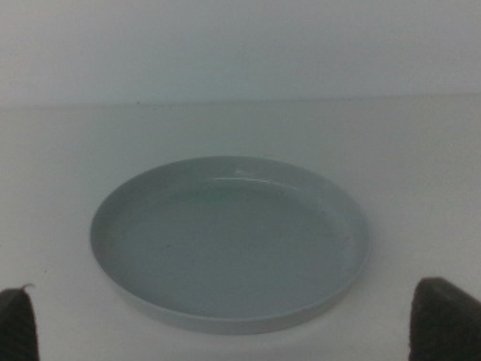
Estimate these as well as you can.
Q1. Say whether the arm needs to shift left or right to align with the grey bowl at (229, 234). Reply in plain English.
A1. In this image, the grey bowl sits on the gripper's right.

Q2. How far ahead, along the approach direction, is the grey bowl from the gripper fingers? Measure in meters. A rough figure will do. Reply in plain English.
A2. The approach depth from the fingertips to the grey bowl is about 0.28 m.

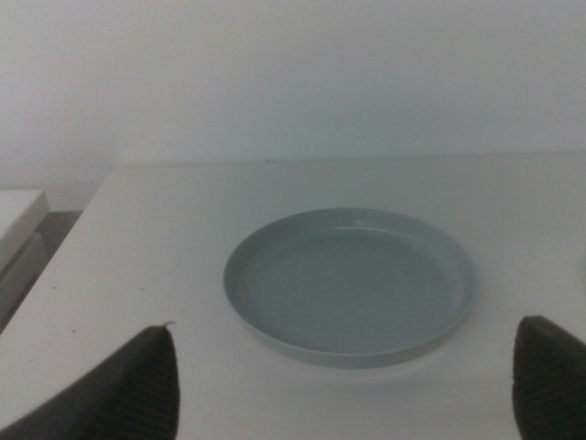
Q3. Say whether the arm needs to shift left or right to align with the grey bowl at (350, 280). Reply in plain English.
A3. In this image, the grey bowl sits on the gripper's right.

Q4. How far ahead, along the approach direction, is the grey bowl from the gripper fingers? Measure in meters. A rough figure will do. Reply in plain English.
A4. The approach depth from the fingertips to the grey bowl is about 0.28 m.

